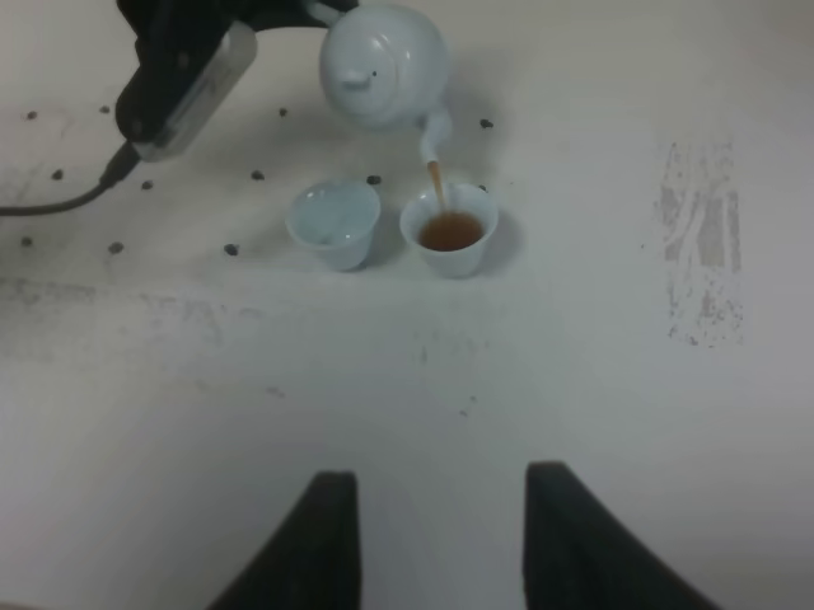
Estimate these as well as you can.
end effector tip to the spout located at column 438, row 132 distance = 391 mm.
